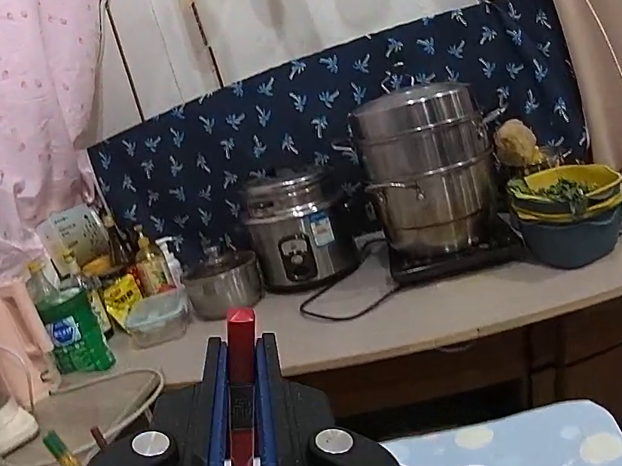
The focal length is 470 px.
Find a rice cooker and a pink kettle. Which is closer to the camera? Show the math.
Rice cooker: pixel (297, 225), depth: about 101.7 cm
Pink kettle: pixel (14, 334), depth: about 80.4 cm
Depths: 80.4 < 101.7
Answer: pink kettle
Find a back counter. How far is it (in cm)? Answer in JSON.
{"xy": [466, 312], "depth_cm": 71.6}
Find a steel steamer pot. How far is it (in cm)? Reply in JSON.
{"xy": [425, 169], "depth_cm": 82.4}
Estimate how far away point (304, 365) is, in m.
0.749
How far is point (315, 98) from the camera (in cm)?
119.0
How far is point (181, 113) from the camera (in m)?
1.304
